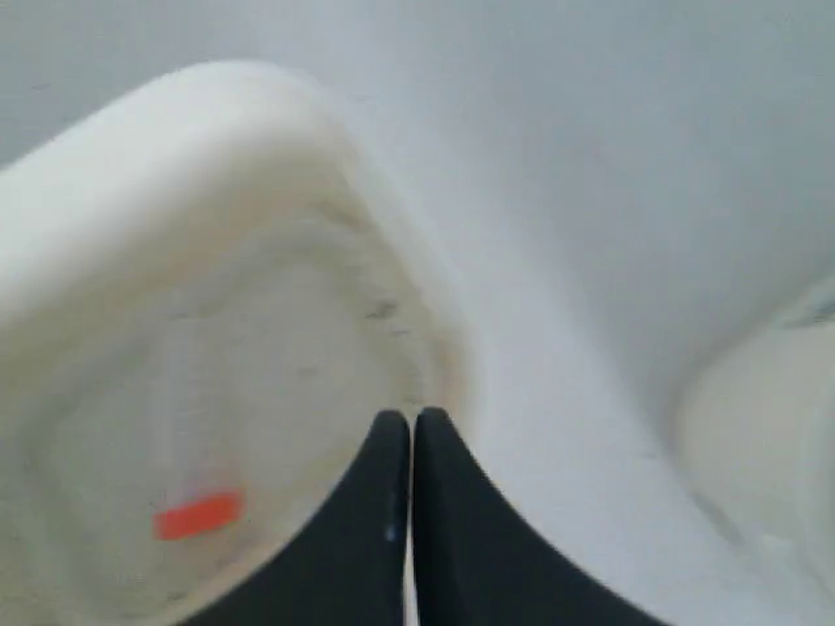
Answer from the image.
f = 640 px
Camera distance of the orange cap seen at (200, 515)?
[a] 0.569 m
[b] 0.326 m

[b] 0.326 m

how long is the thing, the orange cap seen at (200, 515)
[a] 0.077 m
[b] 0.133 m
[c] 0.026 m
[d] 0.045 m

[d] 0.045 m

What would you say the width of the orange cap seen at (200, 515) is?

0.015 m

